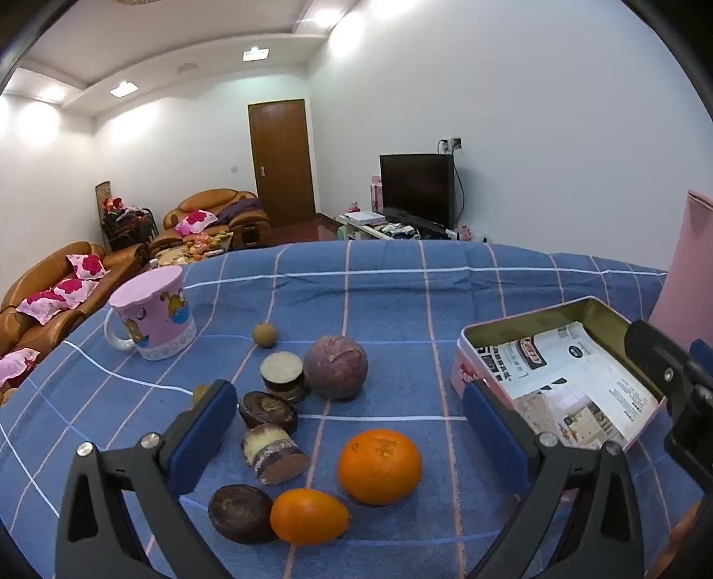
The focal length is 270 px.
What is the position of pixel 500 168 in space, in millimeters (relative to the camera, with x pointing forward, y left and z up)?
(1125, -783, 704)

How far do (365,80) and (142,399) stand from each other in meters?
2.853

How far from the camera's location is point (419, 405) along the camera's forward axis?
0.191 meters

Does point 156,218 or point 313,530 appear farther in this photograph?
point 156,218

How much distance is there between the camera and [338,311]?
0.300 meters

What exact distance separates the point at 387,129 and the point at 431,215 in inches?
39.79

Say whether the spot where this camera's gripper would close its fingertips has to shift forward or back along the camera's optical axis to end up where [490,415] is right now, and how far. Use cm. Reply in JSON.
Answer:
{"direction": "back", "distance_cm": 5.0}

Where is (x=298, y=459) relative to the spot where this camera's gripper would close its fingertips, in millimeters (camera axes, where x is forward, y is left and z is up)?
(11, 30, -57)

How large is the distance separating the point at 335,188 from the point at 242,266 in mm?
3411

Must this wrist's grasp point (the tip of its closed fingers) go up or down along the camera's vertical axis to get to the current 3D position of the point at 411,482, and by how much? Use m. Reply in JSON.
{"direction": "down", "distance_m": 0.059}

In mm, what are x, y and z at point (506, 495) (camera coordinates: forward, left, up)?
(115, -95, -116)

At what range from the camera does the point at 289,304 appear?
1.030 feet

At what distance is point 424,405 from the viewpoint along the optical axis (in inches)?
7.53

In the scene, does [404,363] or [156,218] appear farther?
[156,218]

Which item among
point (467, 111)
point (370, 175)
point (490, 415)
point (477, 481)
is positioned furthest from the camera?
point (370, 175)

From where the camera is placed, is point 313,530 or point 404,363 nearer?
point 313,530

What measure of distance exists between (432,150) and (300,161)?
2899mm

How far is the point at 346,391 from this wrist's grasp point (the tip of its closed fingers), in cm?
6.4

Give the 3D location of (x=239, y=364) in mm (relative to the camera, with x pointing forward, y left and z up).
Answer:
(245, 105, -57)

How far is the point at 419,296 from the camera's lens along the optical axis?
29.2cm

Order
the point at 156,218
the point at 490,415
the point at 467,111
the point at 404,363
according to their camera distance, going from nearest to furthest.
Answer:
the point at 490,415 < the point at 404,363 < the point at 467,111 < the point at 156,218

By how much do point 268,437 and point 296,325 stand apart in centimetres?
16.0

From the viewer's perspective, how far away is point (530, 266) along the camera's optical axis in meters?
0.279

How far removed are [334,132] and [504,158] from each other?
253.8 centimetres

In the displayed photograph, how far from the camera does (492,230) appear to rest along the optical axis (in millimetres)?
1317

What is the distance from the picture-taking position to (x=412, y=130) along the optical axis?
166.1 centimetres

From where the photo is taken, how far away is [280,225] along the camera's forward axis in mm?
4157
